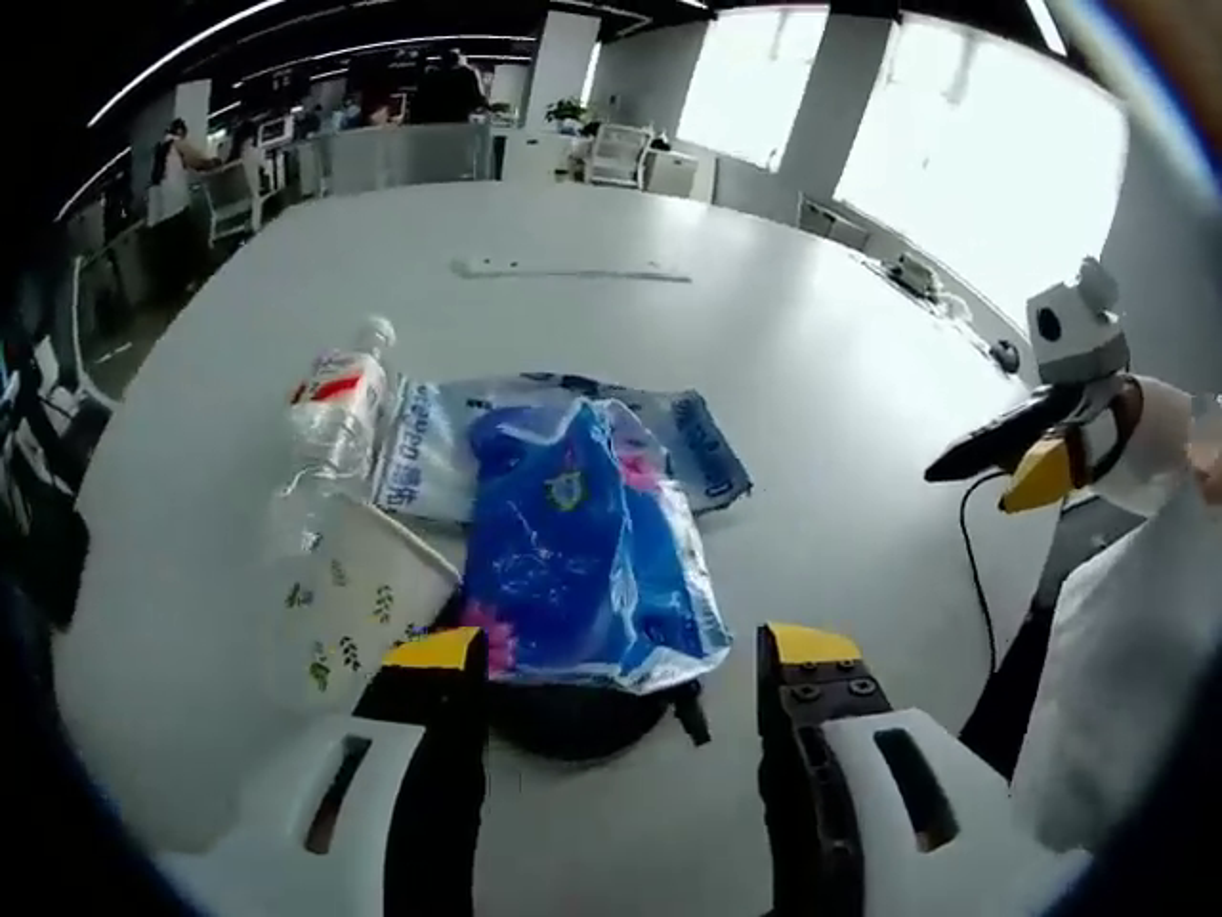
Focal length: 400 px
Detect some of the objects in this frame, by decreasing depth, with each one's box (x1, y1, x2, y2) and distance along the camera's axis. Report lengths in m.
white cabinet: [643, 149, 699, 199], 2.720 m
white office chair: [584, 124, 653, 189], 2.553 m
green potted plant: [544, 97, 588, 130], 2.500 m
white cabinet: [502, 130, 579, 183], 2.366 m
white plastic strip: [453, 256, 693, 283], 0.412 m
white blue plastic bag: [374, 373, 750, 523], 0.209 m
clear plastic bottle: [273, 315, 395, 554], 0.171 m
blue plastic package: [464, 399, 731, 693], 0.157 m
black round object: [487, 684, 672, 762], 0.134 m
white paper cup: [267, 497, 458, 713], 0.110 m

